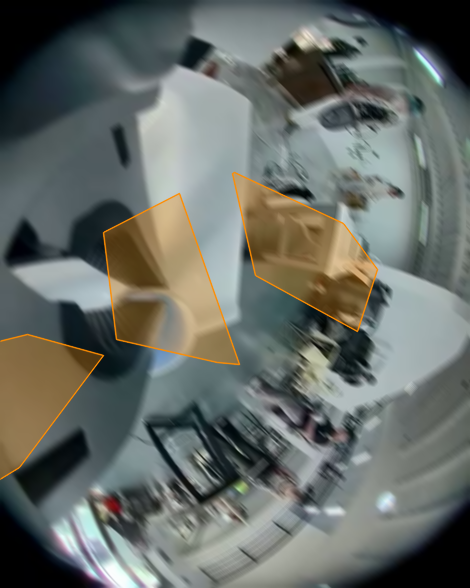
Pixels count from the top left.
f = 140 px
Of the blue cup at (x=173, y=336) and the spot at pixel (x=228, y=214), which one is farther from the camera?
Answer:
spot at pixel (x=228, y=214)
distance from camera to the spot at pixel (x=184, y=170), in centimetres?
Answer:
13.7
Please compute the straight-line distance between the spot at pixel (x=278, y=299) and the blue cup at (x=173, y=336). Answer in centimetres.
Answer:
129.5
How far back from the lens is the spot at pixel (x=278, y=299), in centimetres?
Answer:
133.0
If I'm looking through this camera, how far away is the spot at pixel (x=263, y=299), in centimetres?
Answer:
116.2
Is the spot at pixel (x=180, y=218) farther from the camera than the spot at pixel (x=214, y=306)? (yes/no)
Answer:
no
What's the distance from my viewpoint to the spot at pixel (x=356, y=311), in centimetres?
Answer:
162.7
